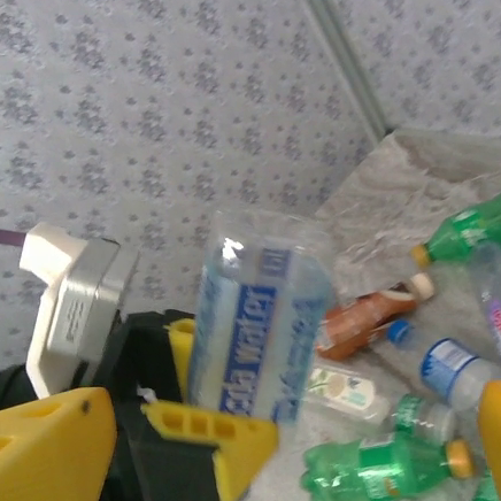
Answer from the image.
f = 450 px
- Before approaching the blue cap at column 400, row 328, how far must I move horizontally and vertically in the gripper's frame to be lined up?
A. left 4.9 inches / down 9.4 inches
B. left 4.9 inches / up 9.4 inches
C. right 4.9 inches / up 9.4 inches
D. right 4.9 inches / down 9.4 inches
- D. right 4.9 inches / down 9.4 inches
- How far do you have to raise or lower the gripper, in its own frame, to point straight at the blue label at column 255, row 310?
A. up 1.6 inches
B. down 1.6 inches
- B. down 1.6 inches
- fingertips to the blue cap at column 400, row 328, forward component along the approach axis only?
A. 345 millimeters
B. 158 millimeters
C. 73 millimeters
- A. 345 millimeters
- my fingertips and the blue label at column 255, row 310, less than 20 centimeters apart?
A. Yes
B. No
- A. Yes
